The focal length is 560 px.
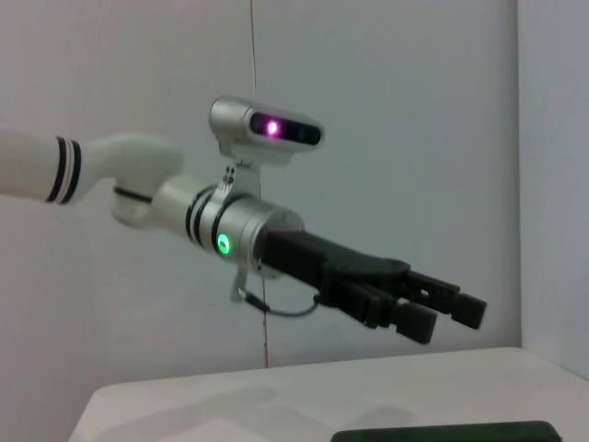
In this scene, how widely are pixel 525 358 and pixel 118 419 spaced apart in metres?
0.540

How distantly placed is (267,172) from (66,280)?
286 millimetres

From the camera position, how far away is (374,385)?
696 millimetres

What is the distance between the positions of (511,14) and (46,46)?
0.599 m

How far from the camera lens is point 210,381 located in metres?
0.717

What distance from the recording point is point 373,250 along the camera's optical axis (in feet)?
2.537

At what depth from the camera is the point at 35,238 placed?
692 mm

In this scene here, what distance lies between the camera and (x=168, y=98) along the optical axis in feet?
2.291

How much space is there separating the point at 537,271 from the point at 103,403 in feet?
1.901

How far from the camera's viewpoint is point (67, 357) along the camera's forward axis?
2.346ft

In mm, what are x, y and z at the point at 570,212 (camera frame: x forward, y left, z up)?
(685, -328, 12)

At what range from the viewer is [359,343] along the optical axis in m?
0.786

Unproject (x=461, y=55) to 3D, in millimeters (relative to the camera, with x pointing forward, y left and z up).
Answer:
(759, -217, 225)

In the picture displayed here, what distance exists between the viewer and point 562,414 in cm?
60.9

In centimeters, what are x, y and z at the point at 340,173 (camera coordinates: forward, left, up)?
(75.0, -5.3, 6.6)

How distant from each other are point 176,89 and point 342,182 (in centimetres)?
24.6

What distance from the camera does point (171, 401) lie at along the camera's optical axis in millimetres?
655

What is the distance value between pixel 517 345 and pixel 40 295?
0.663m
